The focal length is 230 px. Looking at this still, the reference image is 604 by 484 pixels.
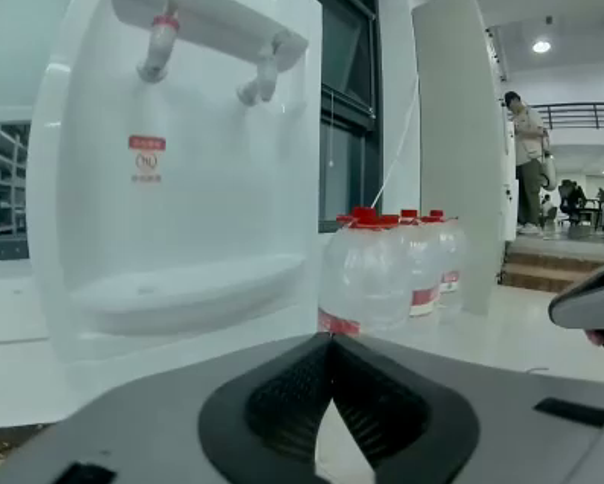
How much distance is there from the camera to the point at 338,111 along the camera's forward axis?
42.79 inches

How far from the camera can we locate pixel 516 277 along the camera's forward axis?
1.223 meters

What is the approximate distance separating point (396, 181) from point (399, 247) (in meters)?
0.832

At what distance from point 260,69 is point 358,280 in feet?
1.486

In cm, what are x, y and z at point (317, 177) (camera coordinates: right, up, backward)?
(1.9, 8.5, -29.3)

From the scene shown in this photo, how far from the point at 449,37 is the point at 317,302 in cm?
155.1

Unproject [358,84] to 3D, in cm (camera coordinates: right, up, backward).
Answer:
(35.8, 104.4, -128.5)

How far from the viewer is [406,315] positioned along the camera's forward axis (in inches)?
21.98

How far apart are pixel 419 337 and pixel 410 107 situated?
1201mm

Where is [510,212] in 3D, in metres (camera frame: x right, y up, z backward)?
(1.639, 0.198, -1.388)

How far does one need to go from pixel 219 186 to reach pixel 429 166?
119.9 centimetres

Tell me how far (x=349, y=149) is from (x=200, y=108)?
4.509ft

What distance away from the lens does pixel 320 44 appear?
25.8 cm

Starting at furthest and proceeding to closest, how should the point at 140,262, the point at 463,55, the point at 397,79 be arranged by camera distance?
the point at 397,79
the point at 463,55
the point at 140,262

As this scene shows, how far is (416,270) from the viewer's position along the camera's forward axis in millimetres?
699

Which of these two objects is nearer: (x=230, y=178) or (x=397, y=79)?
(x=230, y=178)

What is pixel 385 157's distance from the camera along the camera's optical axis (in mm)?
1279

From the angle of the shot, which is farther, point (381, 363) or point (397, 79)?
point (397, 79)

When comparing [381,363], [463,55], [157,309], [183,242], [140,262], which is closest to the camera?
[381,363]

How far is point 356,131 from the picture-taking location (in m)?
1.340

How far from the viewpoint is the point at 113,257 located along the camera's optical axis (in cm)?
17.8

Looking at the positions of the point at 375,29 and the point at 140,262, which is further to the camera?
the point at 375,29

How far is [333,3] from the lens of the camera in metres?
1.007
